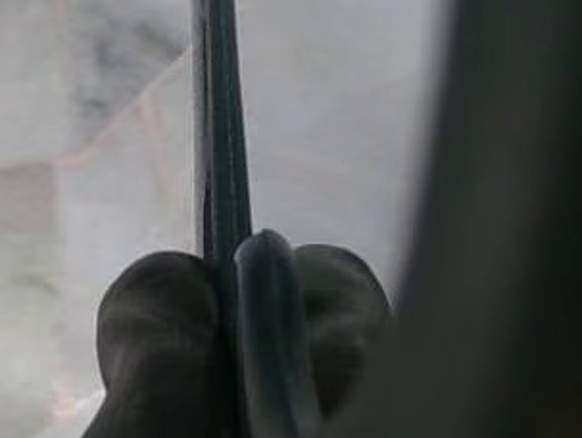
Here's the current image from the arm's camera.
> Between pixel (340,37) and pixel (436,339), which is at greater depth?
Pixel (340,37)
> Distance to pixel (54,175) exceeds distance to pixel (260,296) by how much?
0.515 m
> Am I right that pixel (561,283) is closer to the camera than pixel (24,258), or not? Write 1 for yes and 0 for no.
1
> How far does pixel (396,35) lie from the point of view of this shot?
0.584 m
